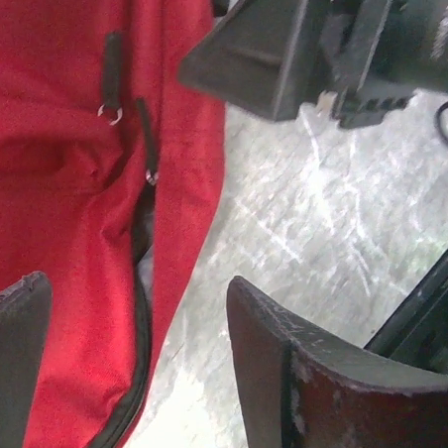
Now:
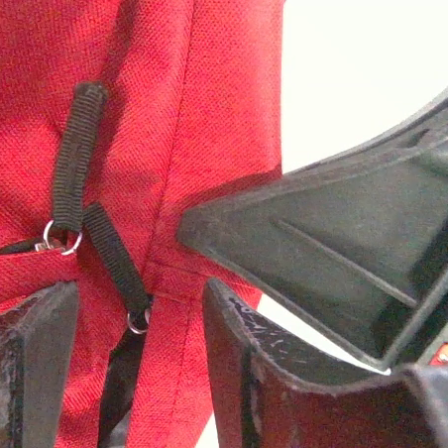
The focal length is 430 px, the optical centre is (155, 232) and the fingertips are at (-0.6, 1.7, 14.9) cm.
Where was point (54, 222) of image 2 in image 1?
[104, 105]
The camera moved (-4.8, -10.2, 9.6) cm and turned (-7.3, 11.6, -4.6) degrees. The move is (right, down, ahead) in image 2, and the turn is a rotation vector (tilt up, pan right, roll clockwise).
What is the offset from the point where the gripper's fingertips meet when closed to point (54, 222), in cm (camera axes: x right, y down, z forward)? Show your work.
Match in image 1: (104, 105)
Lens distortion: small
Corrected for the turn = (104, 105) rotated by (7.3, -11.6, 4.6) degrees = (21, 27)
Disparity in y = 27 - 222 = -195 px
Pixels from centre = 27 - 232 = -205 px
Depth = (focal length · move down - pixels from centre · move ahead) / disparity = (430 · (-10.2) - (-205) · 9.6) / (-195) = (-4386 - (-1968)) / (-195) = -2418 / (-195) = 12.4 cm
Right of the camera = (x - centre x) · depth / focal length = (54 - 155) · 12.4 / 430 = -2.9 cm
Down from the camera = (y - centre y) · depth / focal length = (222 - 232) · 12.4 / 430 = -0.3 cm
From the fingertips = (right, down, depth) - fingertips = (-2.9, -0.3, 12.4) - (-0.6, 1.7, 14.9) = (-2.3, -2.0, -2.5) cm
If I closed now, would that point be between the fingertips? no
